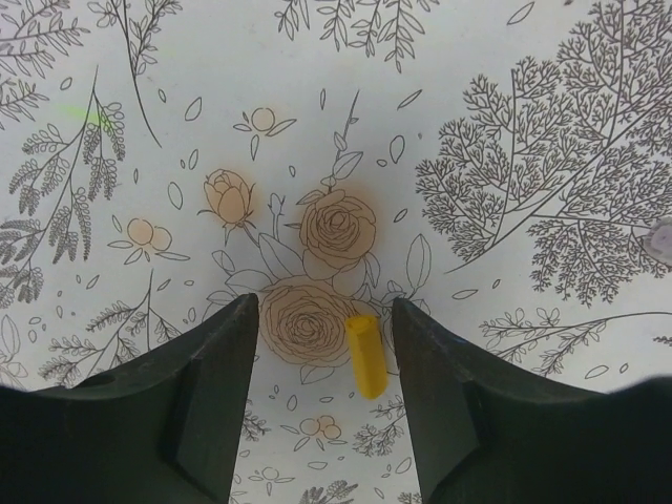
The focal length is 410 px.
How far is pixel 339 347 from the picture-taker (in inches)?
6.36

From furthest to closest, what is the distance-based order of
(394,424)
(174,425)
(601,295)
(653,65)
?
(394,424) → (601,295) → (653,65) → (174,425)

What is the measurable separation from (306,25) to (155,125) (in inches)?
2.33

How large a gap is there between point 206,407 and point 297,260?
72 mm

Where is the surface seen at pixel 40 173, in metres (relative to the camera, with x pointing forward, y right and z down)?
(0.150, -0.106, -0.030)

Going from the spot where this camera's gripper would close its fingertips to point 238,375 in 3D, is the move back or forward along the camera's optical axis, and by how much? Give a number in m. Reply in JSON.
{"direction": "back", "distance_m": 0.032}

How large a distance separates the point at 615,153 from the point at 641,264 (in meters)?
0.039

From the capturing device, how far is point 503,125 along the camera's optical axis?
0.408 feet

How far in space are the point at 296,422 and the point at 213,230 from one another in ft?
0.299

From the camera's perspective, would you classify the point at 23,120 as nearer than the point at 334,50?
No

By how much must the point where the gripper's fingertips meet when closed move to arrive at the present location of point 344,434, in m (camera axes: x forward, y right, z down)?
(0.028, 0.009, 0.059)

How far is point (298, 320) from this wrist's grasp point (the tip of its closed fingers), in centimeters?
1.6

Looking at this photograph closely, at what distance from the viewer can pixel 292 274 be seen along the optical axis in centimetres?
15.2

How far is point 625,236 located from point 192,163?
0.146 meters

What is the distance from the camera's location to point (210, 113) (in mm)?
134

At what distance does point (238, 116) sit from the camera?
5.24 inches

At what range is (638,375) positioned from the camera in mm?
150

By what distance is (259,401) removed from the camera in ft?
0.580

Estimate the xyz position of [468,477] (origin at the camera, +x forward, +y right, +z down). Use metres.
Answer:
(0.070, 0.024, 0.038)

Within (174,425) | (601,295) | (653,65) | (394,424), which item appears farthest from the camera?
(394,424)

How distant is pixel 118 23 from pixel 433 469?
0.154 meters

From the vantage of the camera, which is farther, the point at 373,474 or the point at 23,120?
the point at 373,474

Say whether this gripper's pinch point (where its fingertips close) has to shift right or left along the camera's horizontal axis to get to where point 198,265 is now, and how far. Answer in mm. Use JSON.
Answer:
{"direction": "left", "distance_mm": 47}

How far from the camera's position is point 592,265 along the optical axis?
0.449 feet

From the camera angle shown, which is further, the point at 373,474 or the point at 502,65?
the point at 373,474

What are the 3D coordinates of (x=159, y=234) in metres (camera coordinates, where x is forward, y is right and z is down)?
(0.153, -0.063, -0.008)

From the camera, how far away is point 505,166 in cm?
12.9
